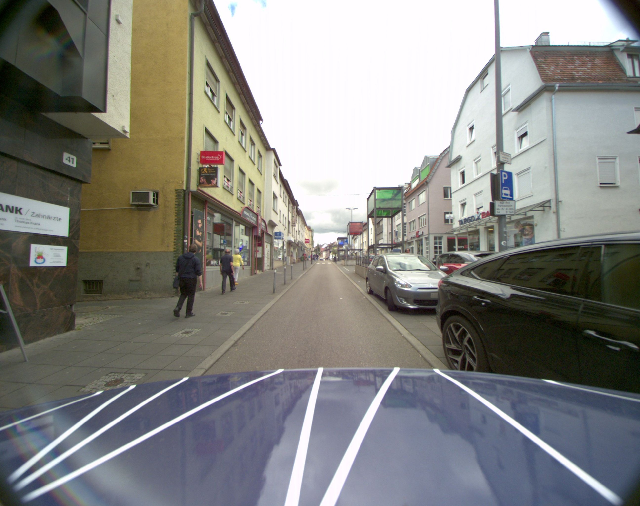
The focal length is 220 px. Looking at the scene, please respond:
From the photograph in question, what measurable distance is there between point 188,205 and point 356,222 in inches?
916

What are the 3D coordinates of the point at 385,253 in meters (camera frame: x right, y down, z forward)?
(13.43, -0.52, 47.35)

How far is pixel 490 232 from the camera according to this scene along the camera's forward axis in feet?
56.5

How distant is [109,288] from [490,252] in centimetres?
2210

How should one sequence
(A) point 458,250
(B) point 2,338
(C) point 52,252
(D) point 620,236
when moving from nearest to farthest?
(B) point 2,338 → (C) point 52,252 → (D) point 620,236 → (A) point 458,250

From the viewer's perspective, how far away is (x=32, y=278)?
3598 mm

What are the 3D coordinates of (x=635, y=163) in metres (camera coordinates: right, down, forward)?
(16.97, -4.96, 12.15)

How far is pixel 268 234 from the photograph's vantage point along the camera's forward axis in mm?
18896

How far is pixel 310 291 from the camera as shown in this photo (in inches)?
394

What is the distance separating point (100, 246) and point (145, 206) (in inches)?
80.1

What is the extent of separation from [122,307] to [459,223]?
23679mm

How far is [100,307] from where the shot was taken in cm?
690

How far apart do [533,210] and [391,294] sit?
12.8 meters

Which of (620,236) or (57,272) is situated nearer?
(57,272)

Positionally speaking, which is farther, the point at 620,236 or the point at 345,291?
the point at 620,236

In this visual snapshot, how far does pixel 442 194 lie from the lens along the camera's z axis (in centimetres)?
2646

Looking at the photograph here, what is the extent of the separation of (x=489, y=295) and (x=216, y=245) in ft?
168

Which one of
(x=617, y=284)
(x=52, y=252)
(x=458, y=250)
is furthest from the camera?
(x=458, y=250)

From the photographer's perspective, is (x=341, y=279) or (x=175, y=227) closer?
(x=175, y=227)

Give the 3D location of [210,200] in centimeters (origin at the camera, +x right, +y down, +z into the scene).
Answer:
(-415, -206, 840)

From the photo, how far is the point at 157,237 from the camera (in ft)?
23.9

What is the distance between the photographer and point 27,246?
356 cm

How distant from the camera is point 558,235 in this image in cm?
1196
